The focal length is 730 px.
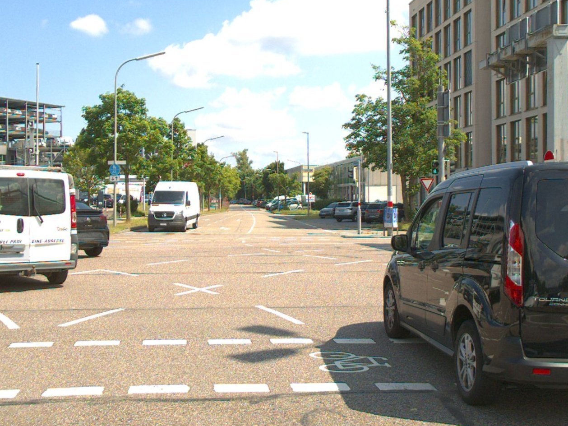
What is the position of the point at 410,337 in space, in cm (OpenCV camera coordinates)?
(136, 128, 795)

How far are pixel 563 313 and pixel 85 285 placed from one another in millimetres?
9541

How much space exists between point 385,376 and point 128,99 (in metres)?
38.6

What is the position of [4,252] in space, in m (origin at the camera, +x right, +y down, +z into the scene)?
(-4.53, 0.60, 11.66)

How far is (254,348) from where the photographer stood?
7.60 m

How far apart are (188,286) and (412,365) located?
636 cm

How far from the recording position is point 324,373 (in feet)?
21.5

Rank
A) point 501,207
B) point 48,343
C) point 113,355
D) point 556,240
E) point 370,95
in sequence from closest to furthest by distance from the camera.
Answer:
point 556,240 → point 501,207 → point 113,355 → point 48,343 → point 370,95

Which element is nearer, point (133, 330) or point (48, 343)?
point (48, 343)

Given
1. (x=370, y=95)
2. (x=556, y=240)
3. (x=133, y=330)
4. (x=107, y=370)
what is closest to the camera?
(x=556, y=240)

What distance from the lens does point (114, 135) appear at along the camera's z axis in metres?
40.2

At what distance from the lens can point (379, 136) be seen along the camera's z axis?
47994mm

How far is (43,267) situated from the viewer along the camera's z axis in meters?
11.7

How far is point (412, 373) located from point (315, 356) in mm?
1006

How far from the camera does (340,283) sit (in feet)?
43.7

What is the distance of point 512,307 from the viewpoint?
5.00 metres

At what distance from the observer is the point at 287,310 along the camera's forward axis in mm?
10045

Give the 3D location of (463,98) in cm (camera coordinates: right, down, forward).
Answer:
(1662, -1017, 6819)

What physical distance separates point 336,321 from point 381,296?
227 cm

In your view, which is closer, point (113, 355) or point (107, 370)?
point (107, 370)

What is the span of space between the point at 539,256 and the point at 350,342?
3.38 metres

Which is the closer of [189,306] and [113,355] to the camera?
[113,355]

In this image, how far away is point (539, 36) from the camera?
20.6 meters
